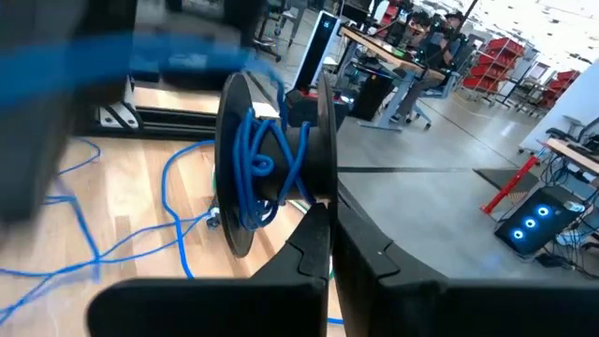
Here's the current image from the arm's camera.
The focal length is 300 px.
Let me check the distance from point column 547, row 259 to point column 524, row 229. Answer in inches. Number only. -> 13.2
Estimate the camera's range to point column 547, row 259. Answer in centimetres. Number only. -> 216.1
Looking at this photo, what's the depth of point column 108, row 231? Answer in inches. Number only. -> 12.9
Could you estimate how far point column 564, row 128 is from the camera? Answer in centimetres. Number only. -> 416.7
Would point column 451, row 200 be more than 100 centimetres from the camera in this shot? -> yep
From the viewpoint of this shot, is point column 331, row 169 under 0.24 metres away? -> yep
